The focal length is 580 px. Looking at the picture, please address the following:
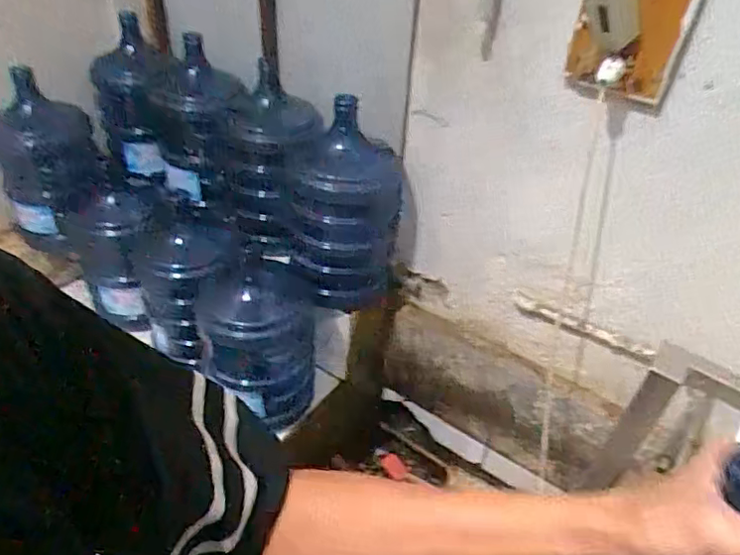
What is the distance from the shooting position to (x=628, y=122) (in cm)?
103.0

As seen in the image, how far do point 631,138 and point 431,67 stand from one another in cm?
42.5

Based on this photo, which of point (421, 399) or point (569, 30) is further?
point (421, 399)

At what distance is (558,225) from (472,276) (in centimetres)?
25.6

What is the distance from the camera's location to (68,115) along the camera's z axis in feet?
5.248

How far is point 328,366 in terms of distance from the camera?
160.2cm

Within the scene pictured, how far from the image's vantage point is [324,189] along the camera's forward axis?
4.250 feet

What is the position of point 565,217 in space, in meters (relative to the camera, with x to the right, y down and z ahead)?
(0.415, -0.127, 1.232)

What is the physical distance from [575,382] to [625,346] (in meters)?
0.166

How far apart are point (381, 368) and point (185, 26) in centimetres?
109.0

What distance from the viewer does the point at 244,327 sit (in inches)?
49.26

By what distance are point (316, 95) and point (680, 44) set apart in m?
0.802

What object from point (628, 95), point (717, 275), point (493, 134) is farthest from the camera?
point (493, 134)

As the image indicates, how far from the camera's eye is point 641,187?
110.1cm

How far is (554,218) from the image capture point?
1256mm

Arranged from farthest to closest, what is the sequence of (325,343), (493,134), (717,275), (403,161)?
(325,343), (403,161), (493,134), (717,275)

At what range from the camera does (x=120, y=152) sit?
1680mm

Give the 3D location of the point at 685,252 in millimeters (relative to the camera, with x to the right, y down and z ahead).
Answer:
(616, -49, 1132)

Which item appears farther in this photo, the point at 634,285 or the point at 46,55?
the point at 46,55

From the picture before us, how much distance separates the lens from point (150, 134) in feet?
5.363

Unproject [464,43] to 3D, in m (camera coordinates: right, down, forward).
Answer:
(0.183, -0.453, 1.122)

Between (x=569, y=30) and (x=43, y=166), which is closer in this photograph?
(x=569, y=30)

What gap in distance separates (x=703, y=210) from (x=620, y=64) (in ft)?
1.083
